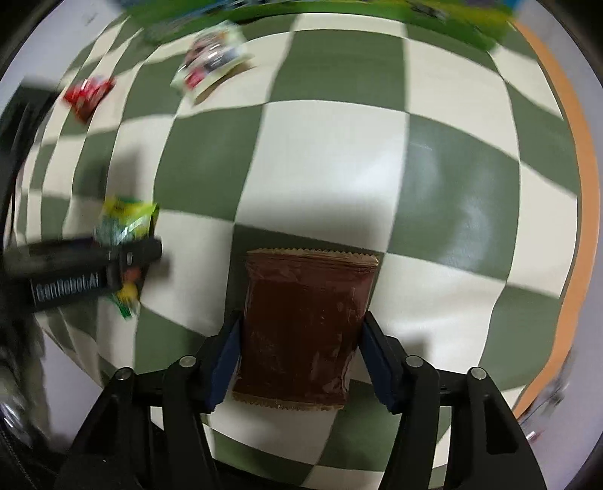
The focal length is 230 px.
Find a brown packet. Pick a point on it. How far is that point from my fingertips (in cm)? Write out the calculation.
Where the fingertips would meet: at (302, 317), depth ≈ 12.9 cm
Brown packet: at (305, 328), depth ≈ 9.4 cm
Ahead = object depth − fingertip depth = 9.4 − 12.9 = -3.5 cm
Right of the fingertips ≈ 0.1 cm
Down from the fingertips ≈ -0.6 cm
Distance = √(ahead² + right² + down²) = √((-3.5)² + 0.1² + (-0.6)²) = 3.6 cm
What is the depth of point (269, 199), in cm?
11.6
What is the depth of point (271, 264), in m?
0.10
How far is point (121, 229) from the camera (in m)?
0.12
